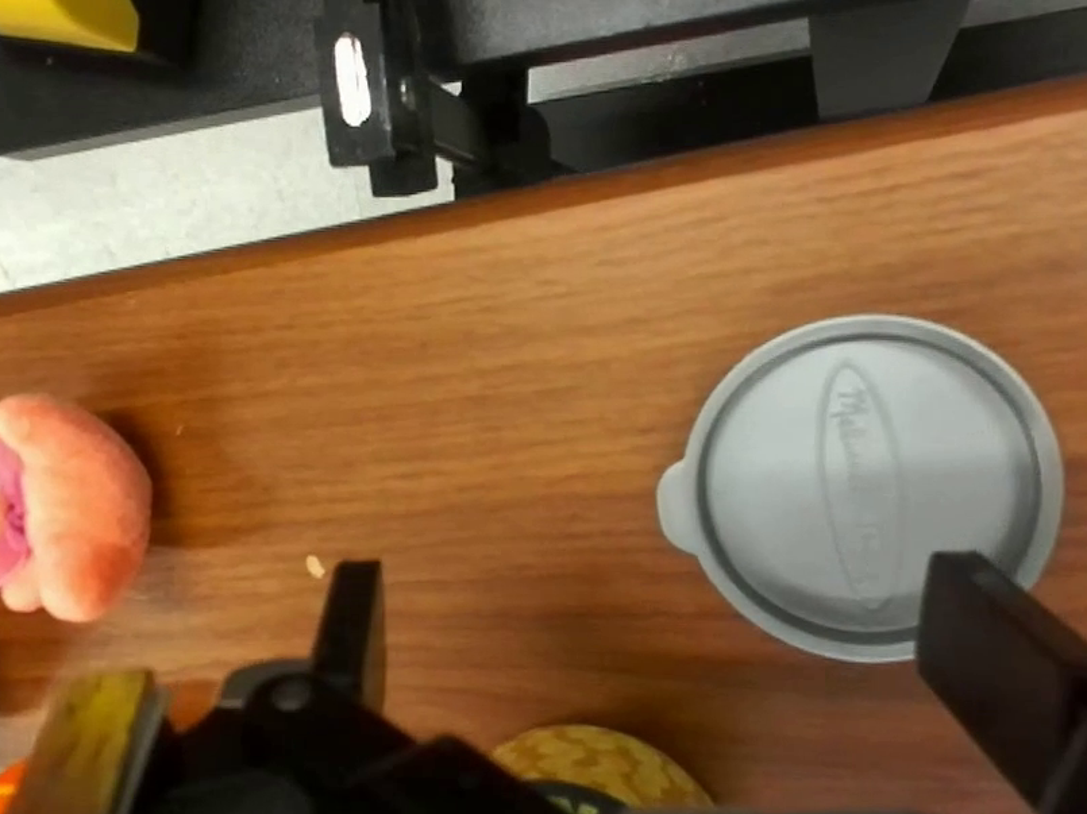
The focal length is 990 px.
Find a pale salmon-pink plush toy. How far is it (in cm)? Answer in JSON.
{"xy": [26, 504], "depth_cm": 23.2}
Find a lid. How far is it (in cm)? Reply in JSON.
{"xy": [872, 456], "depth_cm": 18.5}
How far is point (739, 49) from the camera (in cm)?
79.2
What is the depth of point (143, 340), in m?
0.24
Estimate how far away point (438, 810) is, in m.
0.09
